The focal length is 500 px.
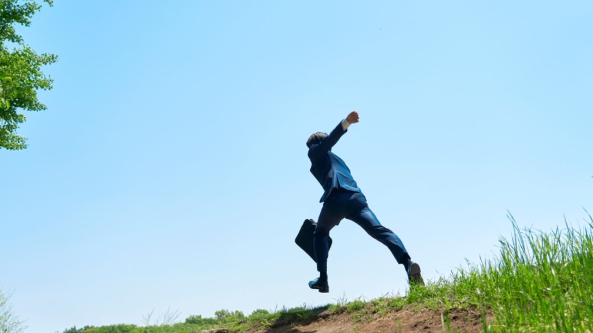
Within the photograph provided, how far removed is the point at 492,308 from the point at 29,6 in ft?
55.6

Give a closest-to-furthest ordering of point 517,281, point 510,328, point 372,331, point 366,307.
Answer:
point 510,328
point 517,281
point 372,331
point 366,307

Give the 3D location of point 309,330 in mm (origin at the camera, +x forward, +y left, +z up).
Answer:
(6328, -166, -2086)

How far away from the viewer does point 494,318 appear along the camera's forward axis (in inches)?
166

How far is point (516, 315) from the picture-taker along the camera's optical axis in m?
3.82

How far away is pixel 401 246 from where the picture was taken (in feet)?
21.6

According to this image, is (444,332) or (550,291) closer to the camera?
(550,291)

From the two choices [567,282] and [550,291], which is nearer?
[550,291]

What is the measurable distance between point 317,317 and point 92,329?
667cm

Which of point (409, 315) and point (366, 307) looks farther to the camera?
point (366, 307)

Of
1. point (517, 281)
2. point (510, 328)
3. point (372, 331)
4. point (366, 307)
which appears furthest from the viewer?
point (366, 307)

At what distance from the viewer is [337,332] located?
5.78 m

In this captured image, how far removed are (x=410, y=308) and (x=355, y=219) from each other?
1.57 metres

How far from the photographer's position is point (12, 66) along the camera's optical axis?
47.4 ft

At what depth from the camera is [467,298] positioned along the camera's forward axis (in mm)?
5066

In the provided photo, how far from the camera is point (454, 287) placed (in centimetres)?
560

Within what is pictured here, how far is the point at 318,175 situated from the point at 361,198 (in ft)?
2.45

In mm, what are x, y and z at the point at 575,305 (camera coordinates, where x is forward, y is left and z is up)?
(3816, -2136, -1067)

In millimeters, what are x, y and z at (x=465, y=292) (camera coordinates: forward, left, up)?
(5246, -1778, -1327)

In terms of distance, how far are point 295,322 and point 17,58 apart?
12709 mm

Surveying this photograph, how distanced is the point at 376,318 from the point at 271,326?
192 cm

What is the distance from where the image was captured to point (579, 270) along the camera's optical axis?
14.9 ft

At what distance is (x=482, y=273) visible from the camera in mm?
5309
